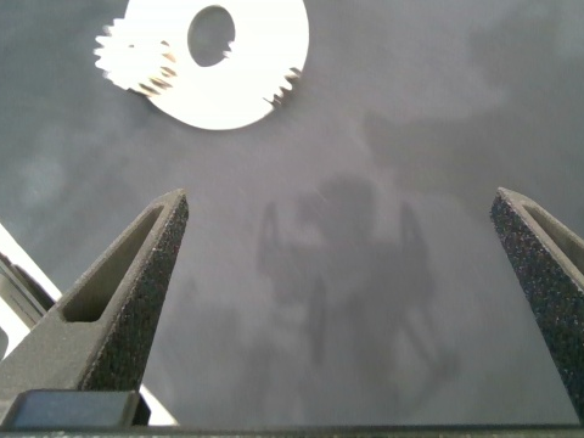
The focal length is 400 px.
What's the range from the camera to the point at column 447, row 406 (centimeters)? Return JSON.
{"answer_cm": 31.2}

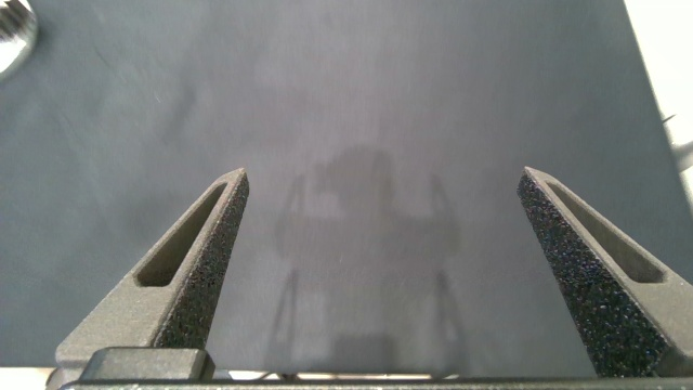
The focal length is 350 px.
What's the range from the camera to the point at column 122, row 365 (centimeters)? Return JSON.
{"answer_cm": 6.0}

